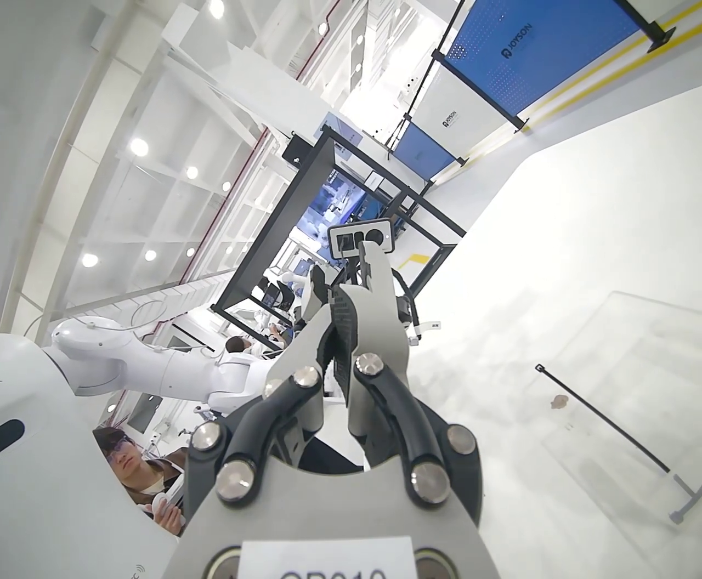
Is the separation between the point at column 252, row 154 and the camera under 4.7 meters?
Answer:
Yes
What depth would a depth sensor at the camera report for the point at column 241, row 193, in m?
Answer:
3.61 meters
Estimate how far from the lens the point at column 583, row 261 is. Use m.
Answer:
0.26 meters
